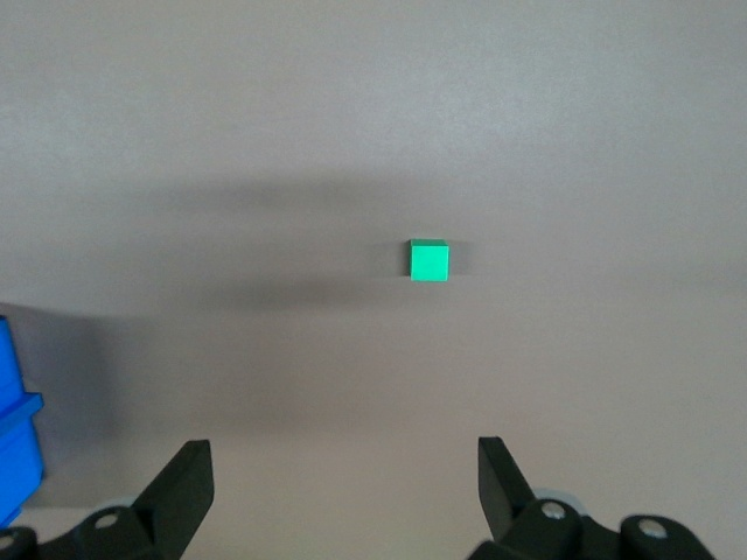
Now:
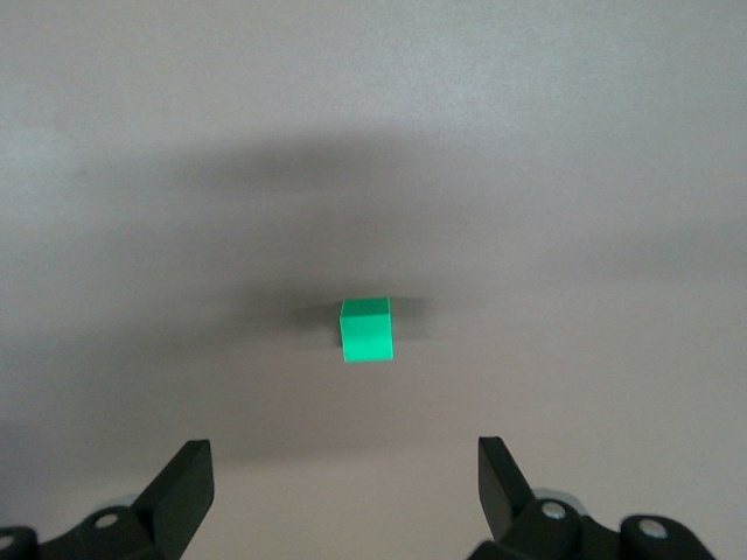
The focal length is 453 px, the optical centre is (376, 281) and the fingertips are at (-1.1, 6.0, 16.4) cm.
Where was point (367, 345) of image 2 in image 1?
[429, 268]
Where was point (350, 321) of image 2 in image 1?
[419, 249]
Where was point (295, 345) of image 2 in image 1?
[370, 272]
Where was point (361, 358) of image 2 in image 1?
[423, 278]
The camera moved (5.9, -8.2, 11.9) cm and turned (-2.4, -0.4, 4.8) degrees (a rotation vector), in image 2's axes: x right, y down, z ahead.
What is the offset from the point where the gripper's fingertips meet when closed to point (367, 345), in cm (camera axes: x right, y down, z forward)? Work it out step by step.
In image 1: (429, 268)
Lens distortion: small
Corrected for the turn = (429, 268) rotated by (2.4, 0.4, -4.8) degrees = (430, 244)
Shift in y = 244 - 345 = -101 px
Pixels from centre = 244 - 281 = -37 px
Depth = (focal length * move down - pixels from centre * move ahead) / shift = (453 * (-8.2) - (-37) * 11.9) / (-101) = (-3714.6 - (-440.3)) / (-101) = -3274.3 / (-101) = 32.4 cm
Right of the camera = (x - centre x) * depth / focal length = (367 - 376) * 32.4 / 453 = -0.6 cm
Down from the camera = (y - centre y) * depth / focal length = (345 - 281) * 32.4 / 453 = 4.6 cm
From the fingertips = (right, down, depth) - fingertips = (-0.6, 4.6, 32.4) - (-1.1, 6.0, 16.4) = (0.5, -1.4, 16.0) cm
Between the fingers? no
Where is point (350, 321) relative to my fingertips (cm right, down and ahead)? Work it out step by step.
In image 1: (419, 249)
Lens distortion: small
Corrected for the turn = (419, 249) rotated by (2.4, 0.4, -4.8) degrees = (419, 226)
Shift in y = 226 - 321 = -95 px
Pixels from centre = 226 - 281 = -55 px
Depth = (focal length * move down - pixels from centre * move ahead) / shift = (453 * (-8.2) - (-55) * 11.9) / (-95) = (-3714.6 - (-654.5)) / (-95) = -3060.1 / (-95) = 32.2 cm
Right of the camera = (x - centre x) * depth / focal length = (350 - 376) * 32.2 / 453 = -1.8 cm
Down from the camera = (y - centre y) * depth / focal length = (321 - 281) * 32.2 / 453 = 2.8 cm
From the fingertips = (right, down, depth) - fingertips = (-1.8, 2.8, 32.2) - (-1.1, 6.0, 16.4) = (-0.7, -3.2, 15.8) cm
Between the fingers? no
